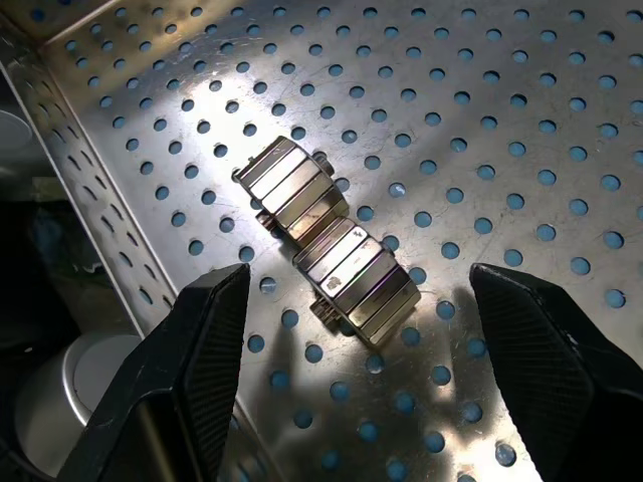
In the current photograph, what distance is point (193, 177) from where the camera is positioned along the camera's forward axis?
0.156 meters

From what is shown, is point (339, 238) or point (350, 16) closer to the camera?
point (339, 238)

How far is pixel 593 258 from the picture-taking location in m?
0.126

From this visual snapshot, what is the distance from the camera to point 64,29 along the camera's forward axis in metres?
0.186

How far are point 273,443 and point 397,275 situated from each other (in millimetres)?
66

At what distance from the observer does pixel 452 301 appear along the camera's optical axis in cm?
12.9

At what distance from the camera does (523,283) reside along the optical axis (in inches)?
3.19

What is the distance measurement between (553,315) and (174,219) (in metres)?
0.129

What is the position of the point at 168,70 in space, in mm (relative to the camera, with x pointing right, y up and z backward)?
(-63, 77, -173)

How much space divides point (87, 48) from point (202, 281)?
0.161 m

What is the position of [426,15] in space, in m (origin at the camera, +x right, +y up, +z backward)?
(0.048, 0.096, -0.162)

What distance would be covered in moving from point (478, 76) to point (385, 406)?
4.95 inches

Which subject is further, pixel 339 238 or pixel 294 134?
pixel 294 134

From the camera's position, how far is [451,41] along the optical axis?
0.157 m

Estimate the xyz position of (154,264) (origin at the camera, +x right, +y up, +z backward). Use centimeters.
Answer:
(-5.7, -0.7, -14.4)

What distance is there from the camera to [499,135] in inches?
5.61

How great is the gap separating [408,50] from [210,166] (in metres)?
0.093

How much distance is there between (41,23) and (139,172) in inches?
3.72

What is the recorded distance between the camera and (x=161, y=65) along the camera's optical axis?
0.574ft

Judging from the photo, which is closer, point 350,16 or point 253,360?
point 253,360

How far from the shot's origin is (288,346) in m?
0.132
